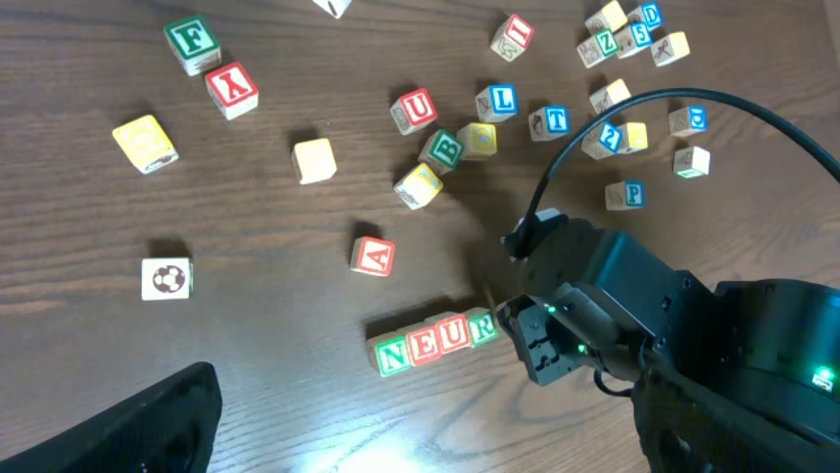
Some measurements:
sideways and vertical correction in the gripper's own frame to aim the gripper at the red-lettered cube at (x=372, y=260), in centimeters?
Left by 4.4 cm; down by 11.1 cm

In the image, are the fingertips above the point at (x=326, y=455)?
Yes

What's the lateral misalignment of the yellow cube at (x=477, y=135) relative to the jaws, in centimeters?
Right by 5.3 cm

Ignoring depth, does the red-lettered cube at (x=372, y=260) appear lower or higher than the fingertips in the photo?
Higher

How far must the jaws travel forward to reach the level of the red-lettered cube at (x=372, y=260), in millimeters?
256 mm

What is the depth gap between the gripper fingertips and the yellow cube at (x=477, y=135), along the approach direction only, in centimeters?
35.3 cm

